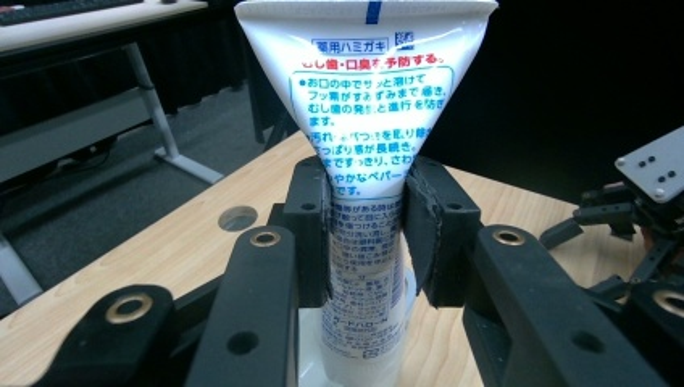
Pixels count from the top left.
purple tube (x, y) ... not in view
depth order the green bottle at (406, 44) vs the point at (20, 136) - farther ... not in frame
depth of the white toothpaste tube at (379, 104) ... 0.09 meters
